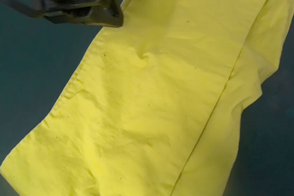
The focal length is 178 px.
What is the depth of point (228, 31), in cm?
22.6
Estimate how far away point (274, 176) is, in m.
0.212
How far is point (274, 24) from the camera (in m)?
0.229
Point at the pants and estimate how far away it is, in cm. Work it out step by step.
Position in the image: (142, 113)
Edges: (92, 40), (238, 144)
Size in the image = sqrt((238 - 92)^2 + (144 - 40)^2) = 179 px
Actual size ≈ 23.2 cm
Distance = focal length * actual size / size in the image = 178 * 23.2 / 179 = 23.1 cm
